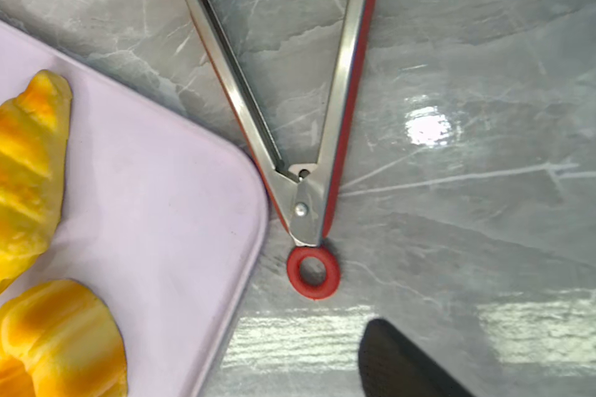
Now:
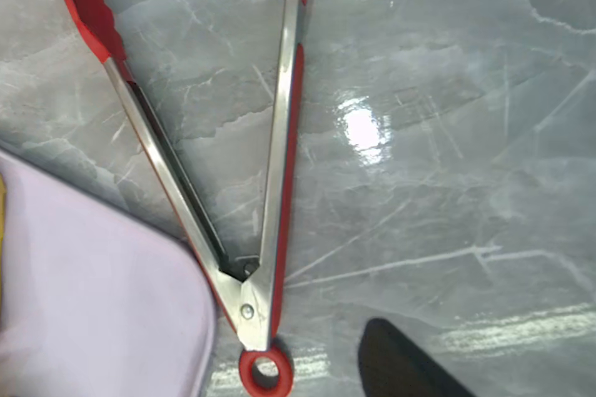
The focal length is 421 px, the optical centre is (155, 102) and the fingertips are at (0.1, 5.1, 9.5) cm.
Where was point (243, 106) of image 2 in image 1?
[311, 20]
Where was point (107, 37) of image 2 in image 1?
out of view
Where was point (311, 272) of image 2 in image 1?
[368, 182]
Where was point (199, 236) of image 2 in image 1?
[258, 142]
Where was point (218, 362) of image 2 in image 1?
[266, 260]
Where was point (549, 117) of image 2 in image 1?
out of view
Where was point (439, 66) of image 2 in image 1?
out of view
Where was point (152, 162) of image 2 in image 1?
[217, 71]
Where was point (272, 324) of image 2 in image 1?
[325, 224]
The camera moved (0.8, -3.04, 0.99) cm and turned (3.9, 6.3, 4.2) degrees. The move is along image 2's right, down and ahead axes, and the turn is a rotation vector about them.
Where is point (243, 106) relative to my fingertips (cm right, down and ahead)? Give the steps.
In image 1: (311, 20)
Lens distortion: small, but non-square pixels can throw off triangulation
Depth by eye ~ 21.1 cm
Right of the camera = (x - centre x) * depth / focal length = (243 - 155) * 21.1 / 421 = 4.4 cm
Down from the camera = (y - centre y) * depth / focal length = (106 - 102) * 21.1 / 421 = 0.2 cm
From the fingertips = (right, down, depth) - fingertips = (4.4, 0.2, 21.1) - (0.1, 5.1, 9.5) = (4.3, -4.9, 11.6) cm
Between the fingers? no
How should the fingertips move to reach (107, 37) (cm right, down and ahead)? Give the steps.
In image 1: out of view, so can't triangulate
Depth by eye ~ 22.8 cm
Right of the camera ~ -2.6 cm
Down from the camera ~ -3.3 cm
From the fingertips = (right, down, depth) - fingertips = (-2.6, -3.3, 22.8) - (0.1, 5.1, 9.5) = (-2.7, -8.4, 13.3) cm
Between the fingers? no
